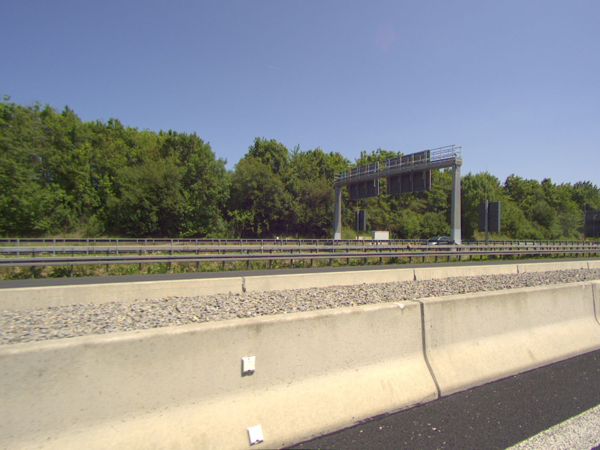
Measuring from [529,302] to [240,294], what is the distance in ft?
11.7

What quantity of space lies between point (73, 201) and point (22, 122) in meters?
7.69

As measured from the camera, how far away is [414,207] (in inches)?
2269

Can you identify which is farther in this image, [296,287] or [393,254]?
[393,254]

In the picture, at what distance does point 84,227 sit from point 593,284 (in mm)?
36247

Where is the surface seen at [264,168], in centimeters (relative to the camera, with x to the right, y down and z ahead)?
(-405, -621, 4219)

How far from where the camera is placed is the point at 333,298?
4585 millimetres

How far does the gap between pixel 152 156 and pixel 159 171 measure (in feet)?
26.2

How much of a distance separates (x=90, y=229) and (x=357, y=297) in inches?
1391

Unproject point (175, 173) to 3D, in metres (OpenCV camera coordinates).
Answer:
(-12.56, -4.95, 37.15)

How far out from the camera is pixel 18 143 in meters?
31.0

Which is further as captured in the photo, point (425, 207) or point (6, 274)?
point (425, 207)

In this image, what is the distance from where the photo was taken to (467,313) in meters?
3.89

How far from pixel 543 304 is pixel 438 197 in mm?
58873

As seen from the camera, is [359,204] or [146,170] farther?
[359,204]

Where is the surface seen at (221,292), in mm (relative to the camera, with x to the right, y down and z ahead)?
(-1039, 862, 4887)

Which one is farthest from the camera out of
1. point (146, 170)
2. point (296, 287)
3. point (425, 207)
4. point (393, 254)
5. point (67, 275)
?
point (425, 207)

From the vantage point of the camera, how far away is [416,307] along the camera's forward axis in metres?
3.49

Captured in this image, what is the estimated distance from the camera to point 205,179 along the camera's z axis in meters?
43.9

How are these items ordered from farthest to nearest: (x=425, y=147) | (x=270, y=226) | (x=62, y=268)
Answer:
1. (x=270, y=226)
2. (x=425, y=147)
3. (x=62, y=268)

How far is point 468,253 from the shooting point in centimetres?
2941

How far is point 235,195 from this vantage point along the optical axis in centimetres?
4340

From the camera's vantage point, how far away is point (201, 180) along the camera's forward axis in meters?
40.4
